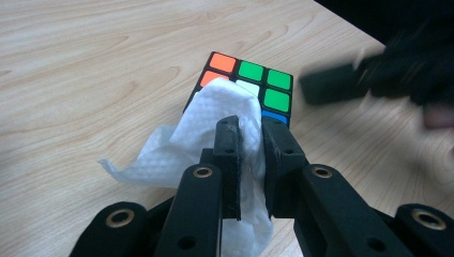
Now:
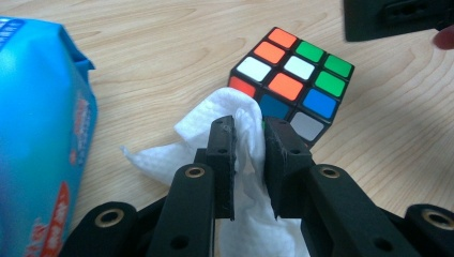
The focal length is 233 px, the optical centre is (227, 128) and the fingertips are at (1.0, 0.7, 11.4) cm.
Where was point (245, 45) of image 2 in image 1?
[179, 74]
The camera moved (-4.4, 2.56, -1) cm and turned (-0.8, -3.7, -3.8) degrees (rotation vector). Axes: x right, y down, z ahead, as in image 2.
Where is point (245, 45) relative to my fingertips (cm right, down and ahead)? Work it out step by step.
Match in image 1: (179, 74)
Lens distortion: small
Without the rotation = (179, 74) rotated by (0.8, 3.7, 3.8) degrees = (198, 69)
Disparity in x = 198 - 245 = -47 px
Pixels from centre = 198 - 227 = -29 px
Depth = (focal length × move right - pixels from centre × move ahead) / disparity = (233 × (-4.4) - (-29) × (-1)) / (-47) = (-1025.2 - 29) / (-47) = -1054.2 / (-47) = 22.4 cm
Right of the camera = (x - centre x) × depth / focal length = (245 - 227) × 22.4 / 233 = 1.7 cm
Down from the camera = (y - centre y) × depth / focal length = (45 - 128) × 22.4 / 233 = -8.0 cm
Offset = (right, down, depth) - fingertips = (1.7, -8.0, 22.4) - (1.0, 0.7, 11.4) = (0.7, -8.7, 11.0) cm
Between the fingers? no
